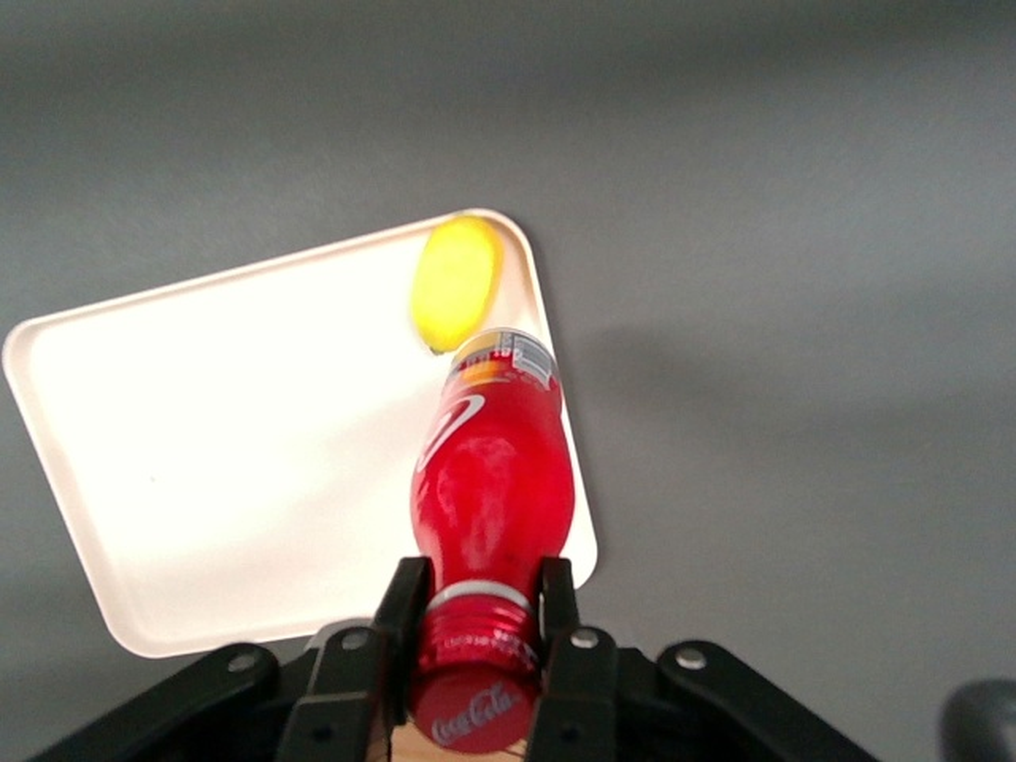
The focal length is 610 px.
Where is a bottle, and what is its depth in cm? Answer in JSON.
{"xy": [491, 484], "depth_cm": 15.7}
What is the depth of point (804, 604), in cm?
42.1
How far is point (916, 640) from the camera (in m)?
0.419
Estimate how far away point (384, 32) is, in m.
0.379
